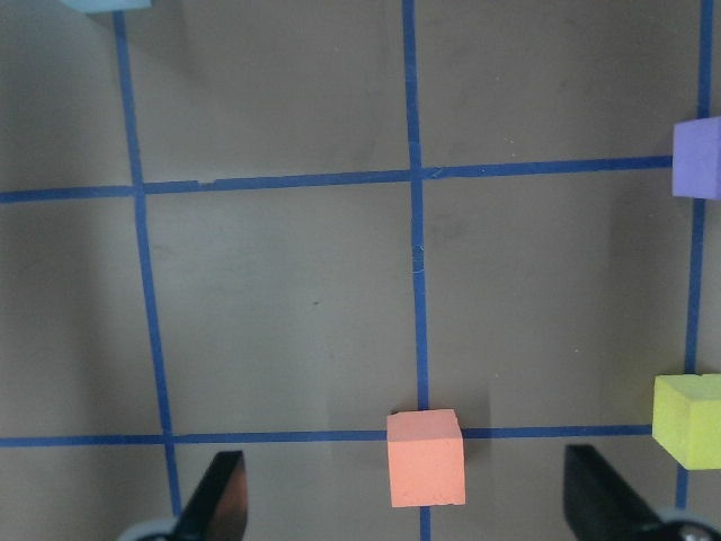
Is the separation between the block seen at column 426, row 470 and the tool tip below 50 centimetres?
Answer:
Yes.
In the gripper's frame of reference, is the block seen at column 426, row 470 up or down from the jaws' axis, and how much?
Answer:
13.2 centimetres down.
